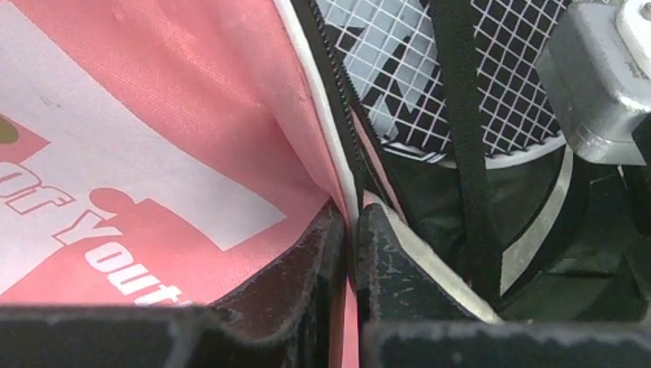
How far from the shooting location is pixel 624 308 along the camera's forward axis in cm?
18.0

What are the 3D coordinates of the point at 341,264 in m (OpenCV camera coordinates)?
(0.003, 0.015, 0.109)

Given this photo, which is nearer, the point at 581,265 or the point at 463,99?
the point at 581,265

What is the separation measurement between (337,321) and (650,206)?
0.135 meters

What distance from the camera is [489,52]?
0.854ft

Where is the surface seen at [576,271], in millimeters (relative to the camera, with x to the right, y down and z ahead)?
(102, 35, 220)

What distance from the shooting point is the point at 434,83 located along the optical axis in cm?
25.7

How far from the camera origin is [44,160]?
188mm

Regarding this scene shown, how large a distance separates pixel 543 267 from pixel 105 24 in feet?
0.615

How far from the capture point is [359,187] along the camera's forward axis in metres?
0.129

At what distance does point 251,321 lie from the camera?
0.248ft

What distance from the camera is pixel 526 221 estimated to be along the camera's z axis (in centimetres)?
29.5

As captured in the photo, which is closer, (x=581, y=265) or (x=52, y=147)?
(x=52, y=147)

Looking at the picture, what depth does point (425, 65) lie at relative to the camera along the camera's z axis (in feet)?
0.837

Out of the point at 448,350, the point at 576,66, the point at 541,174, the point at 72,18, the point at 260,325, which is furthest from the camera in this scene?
the point at 541,174

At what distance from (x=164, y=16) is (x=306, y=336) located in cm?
11.3

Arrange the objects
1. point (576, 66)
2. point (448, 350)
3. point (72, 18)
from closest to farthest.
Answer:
1. point (448, 350)
2. point (576, 66)
3. point (72, 18)

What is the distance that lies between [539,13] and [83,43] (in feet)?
0.686

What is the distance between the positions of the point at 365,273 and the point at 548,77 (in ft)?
0.322

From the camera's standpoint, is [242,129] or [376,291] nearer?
[376,291]

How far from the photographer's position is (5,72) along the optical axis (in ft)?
0.579

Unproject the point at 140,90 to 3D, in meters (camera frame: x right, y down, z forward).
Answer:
(-0.055, -0.029, 0.174)

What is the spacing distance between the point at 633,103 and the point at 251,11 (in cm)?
9.2
